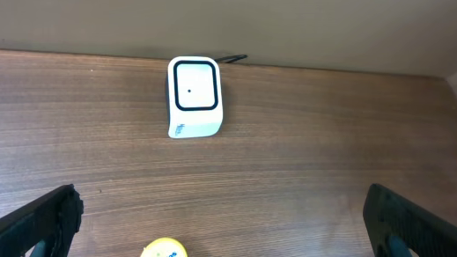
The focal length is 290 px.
gripper tip distance to the white barcode scanner - 0.385m
